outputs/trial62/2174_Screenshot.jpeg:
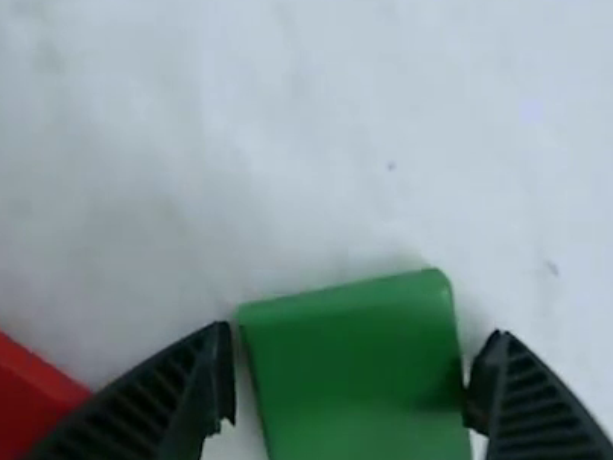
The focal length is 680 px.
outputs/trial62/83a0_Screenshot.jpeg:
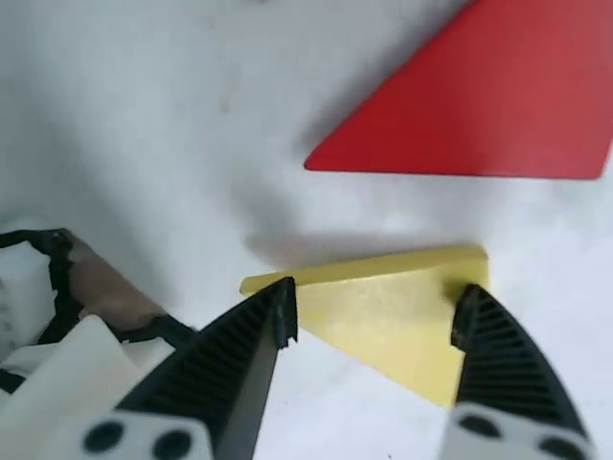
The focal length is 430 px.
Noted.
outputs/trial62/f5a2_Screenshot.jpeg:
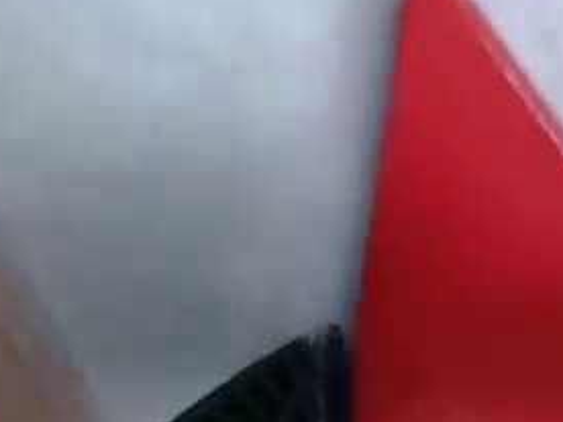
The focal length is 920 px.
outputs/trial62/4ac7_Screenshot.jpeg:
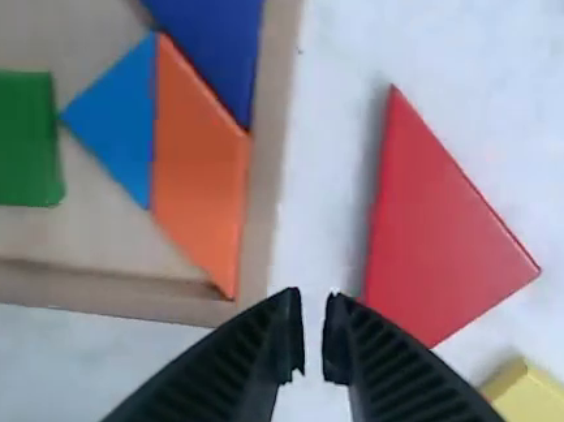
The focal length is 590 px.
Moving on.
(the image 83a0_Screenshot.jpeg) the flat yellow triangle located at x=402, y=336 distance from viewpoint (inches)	5
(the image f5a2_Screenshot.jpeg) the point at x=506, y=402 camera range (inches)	5
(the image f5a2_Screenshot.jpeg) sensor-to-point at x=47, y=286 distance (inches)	5
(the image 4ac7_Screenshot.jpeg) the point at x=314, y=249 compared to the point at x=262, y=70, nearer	point at x=262, y=70
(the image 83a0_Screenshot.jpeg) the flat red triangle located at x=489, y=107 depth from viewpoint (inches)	4
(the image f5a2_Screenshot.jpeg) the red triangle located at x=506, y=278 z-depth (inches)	4
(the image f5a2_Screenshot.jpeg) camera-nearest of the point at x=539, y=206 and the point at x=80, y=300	point at x=539, y=206
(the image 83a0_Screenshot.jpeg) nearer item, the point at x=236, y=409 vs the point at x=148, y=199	point at x=236, y=409
